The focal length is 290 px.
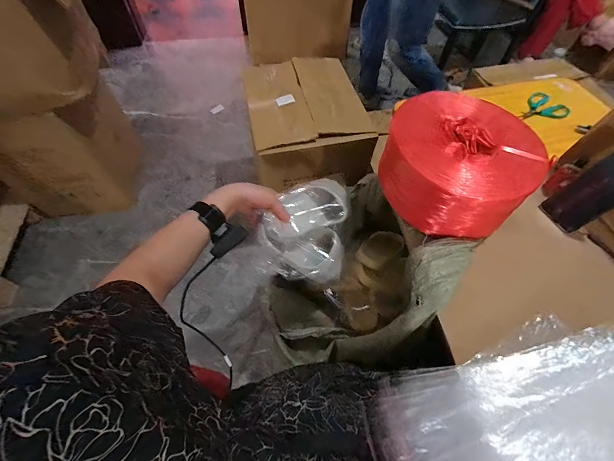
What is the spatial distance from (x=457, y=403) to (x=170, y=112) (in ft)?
6.320

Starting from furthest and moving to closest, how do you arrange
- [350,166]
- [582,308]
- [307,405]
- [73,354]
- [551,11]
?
[551,11]
[350,166]
[582,308]
[307,405]
[73,354]

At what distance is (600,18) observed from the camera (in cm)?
181.3

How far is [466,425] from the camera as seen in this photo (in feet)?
1.273

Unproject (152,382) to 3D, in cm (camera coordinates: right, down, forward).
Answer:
(-11.2, 11.1, 21.1)

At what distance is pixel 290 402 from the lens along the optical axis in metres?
0.488

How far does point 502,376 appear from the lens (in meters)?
0.404

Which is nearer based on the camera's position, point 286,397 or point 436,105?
point 286,397

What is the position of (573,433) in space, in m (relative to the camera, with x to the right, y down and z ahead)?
(0.342, 0.261, 0.372)

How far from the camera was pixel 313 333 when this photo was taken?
751 millimetres

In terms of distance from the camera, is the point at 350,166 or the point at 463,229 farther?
the point at 350,166

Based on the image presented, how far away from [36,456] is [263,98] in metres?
1.009

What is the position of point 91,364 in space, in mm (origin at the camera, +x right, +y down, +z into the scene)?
(-132, 82, 178)

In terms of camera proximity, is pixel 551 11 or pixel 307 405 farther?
pixel 551 11

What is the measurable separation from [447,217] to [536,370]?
0.269m

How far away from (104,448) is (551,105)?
3.675 feet

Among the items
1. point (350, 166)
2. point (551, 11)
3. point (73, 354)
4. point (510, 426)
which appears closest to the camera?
point (73, 354)

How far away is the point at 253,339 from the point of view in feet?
3.644

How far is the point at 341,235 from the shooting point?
787 mm

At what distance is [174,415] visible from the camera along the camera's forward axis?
0.670ft

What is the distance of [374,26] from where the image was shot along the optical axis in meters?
1.477

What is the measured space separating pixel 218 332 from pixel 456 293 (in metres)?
0.906

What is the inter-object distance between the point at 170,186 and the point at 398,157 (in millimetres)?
1204
